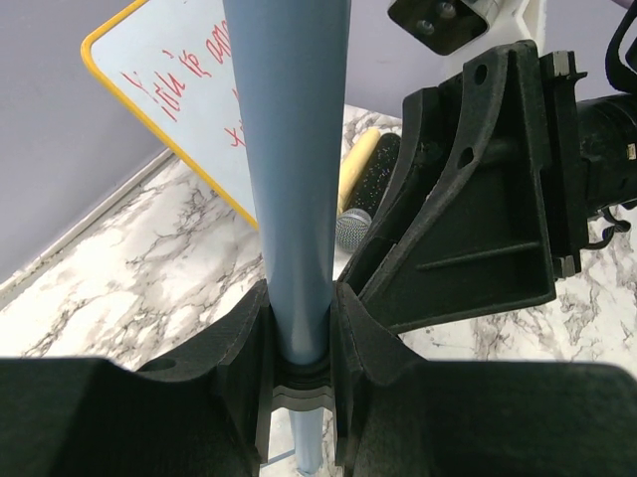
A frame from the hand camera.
1. Compute the depth of point 258,342 in camera coordinates.
(1) 6.8 centimetres
(2) 3.0 centimetres
(3) 10.2 centimetres
(4) 4.5 centimetres
3
2. Point 157,131 — depth?
(1) 9.2 centimetres
(2) 14.6 centimetres
(3) 36.7 centimetres
(4) 23.1 centimetres
3
3. Compute the depth of point 355,282 in camera coordinates.
(1) 12.8 centimetres
(2) 8.9 centimetres
(3) 18.4 centimetres
3
4. Does point 204,368 lie farther from the camera than point 617,344?
(1) No
(2) Yes
1
5. what depth is point 324,452 at
(1) 34.8 centimetres
(2) 76.6 centimetres
1
6. Any idea how far point 204,368 is from point 157,131?
(1) 34.9 centimetres
(2) 19.7 centimetres
(3) 109.4 centimetres
(4) 61.8 centimetres
1
